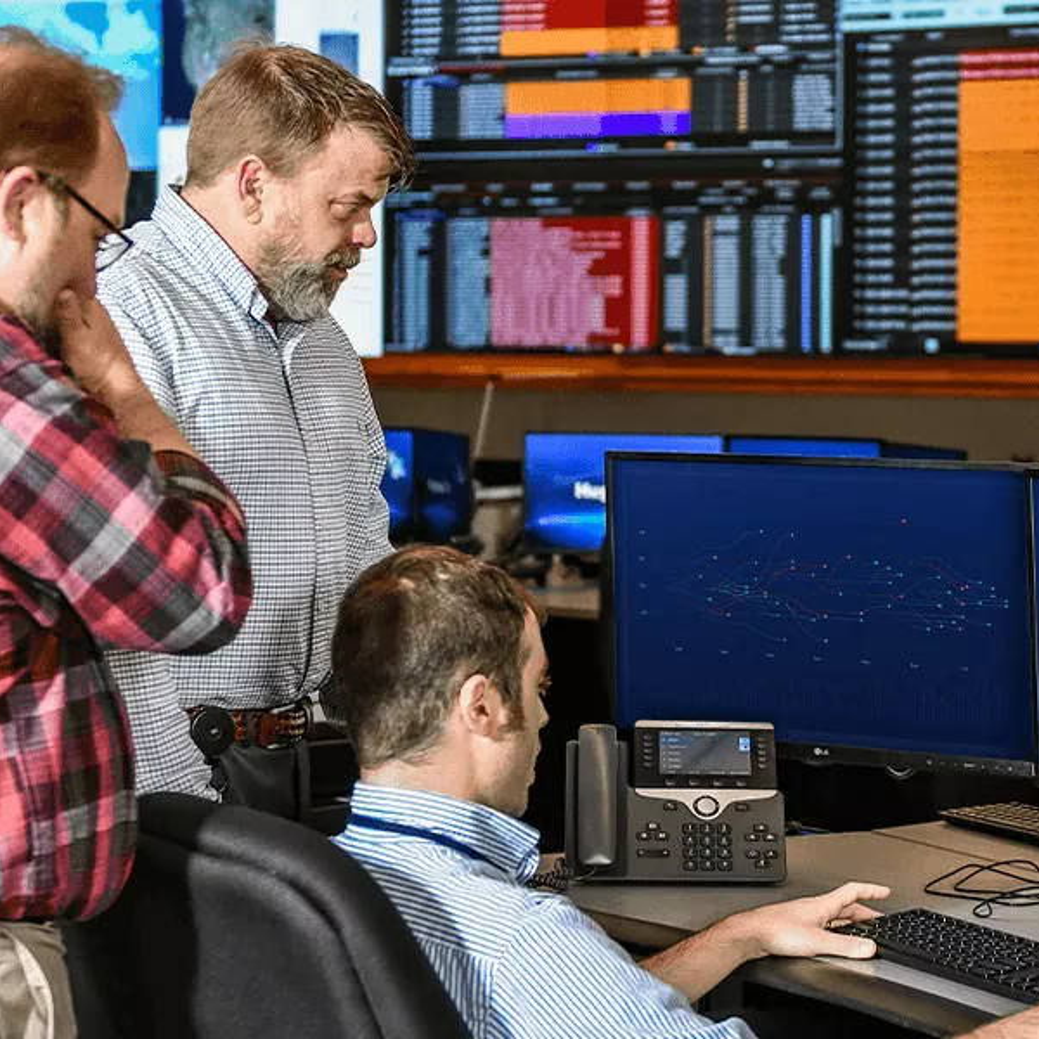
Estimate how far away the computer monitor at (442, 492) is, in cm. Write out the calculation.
Edges: (441, 430), (442, 542)
Real size: about 26.3 cm
Size in pixels = sqrt((442 - 441)^2 + (542 - 430)^2) = 112 px
Focal length: about 2430 px
Distance from the camera = focal length * real size / size in pixels = 2430 * 26.3 / 112 = 570.6 cm
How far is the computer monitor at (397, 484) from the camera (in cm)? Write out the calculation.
Edges: (395, 428), (401, 540)
Real size: about 26.3 cm
Size in pixels = sqrt((401 - 395)^2 + (540 - 428)^2) = 112 px
Distance from the camera = focal length * real size / size in pixels = 2430 * 26.3 / 112 = 570.6 cm
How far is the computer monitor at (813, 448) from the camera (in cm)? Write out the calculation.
Edges: (726, 445), (881, 449)
Real size: about 33.7 cm
Size in pixels = sqrt((881 - 726)^2 + (449 - 445)^2) = 155 px
Distance from the camera = focal length * real size / size in pixels = 2430 * 33.7 / 155 = 528.3 cm
